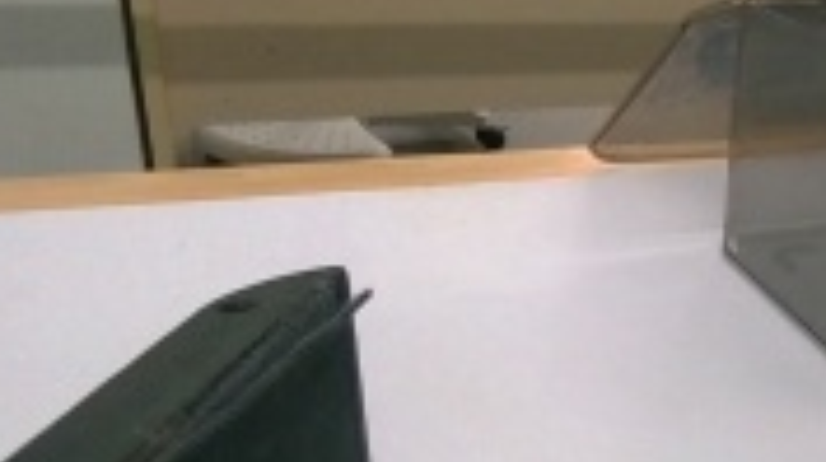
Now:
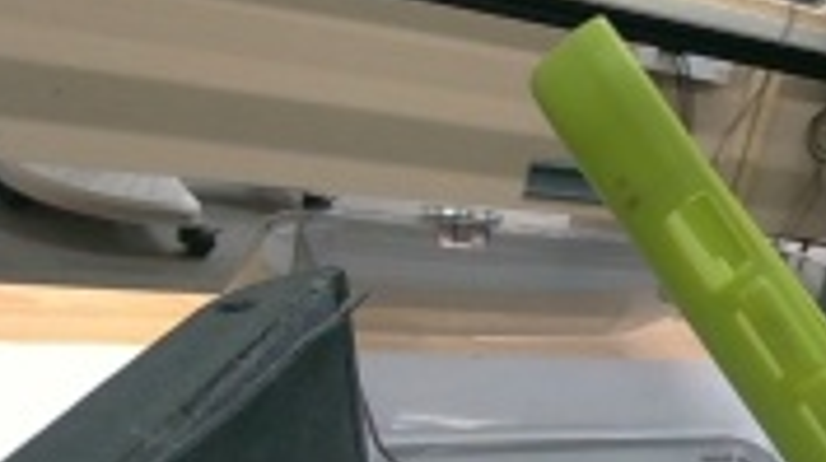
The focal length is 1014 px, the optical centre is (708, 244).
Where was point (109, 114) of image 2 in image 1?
[318, 64]
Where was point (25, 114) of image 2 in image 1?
[247, 76]
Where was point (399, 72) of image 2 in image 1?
out of view
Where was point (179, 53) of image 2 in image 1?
out of view
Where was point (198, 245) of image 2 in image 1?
hidden
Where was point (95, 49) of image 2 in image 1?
[297, 3]
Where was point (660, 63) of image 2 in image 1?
out of view
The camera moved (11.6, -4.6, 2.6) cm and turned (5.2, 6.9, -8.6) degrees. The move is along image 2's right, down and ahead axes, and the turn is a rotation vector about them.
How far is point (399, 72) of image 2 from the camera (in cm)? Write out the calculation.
Match in image 1: out of view, so can't triangulate
Depth by eye ≈ 146.6 cm
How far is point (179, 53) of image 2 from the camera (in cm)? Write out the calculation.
Match in image 1: out of view, so can't triangulate
Depth by eye ≈ 132.8 cm
